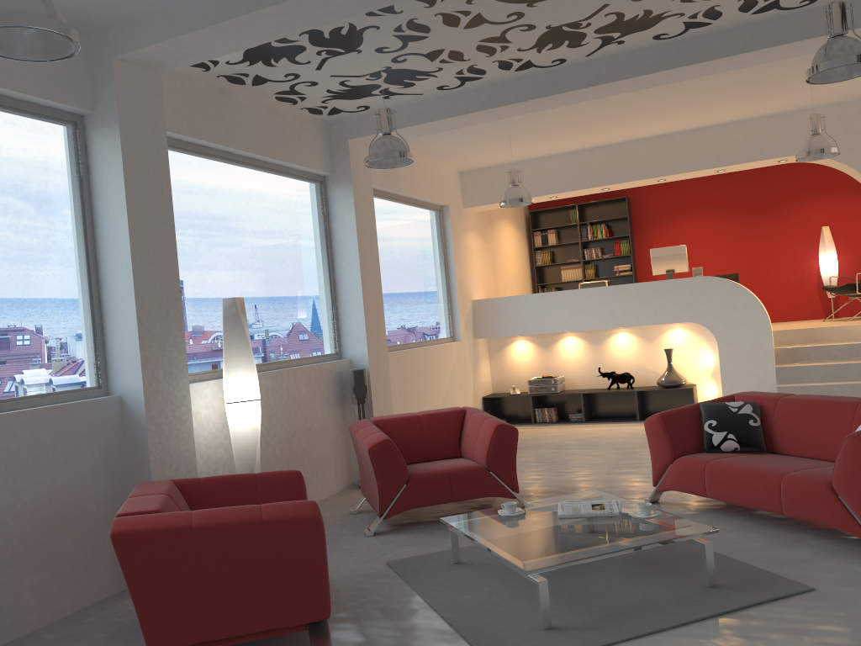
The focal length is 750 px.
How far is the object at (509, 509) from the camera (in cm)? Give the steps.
Edges: (497, 511), (525, 511)
Real span ~ 16.4 cm
Apparent span = 525 - 497 = 28 px
Depth = focal length * real span / apparent span = 750 * 16.4 / 28 = 439.3 cm
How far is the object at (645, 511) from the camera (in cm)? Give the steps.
Edges: (630, 515), (660, 509)
Real span ~ 17.2 cm
Apparent span = sqrt((660 - 630)**2 + (515 - 509)**2) = 31 px
Depth = focal length * real span / apparent span = 750 * 17.2 / 31 = 416.1 cm
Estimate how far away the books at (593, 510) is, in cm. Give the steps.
Edges: (557, 510), (621, 507)
Real span ~ 37.3 cm
Apparent span = sqrt((621 - 557)**2 + (510 - 507)**2) = 64 px
Depth = focal length * real span / apparent span = 750 * 37.3 / 64 = 437.1 cm
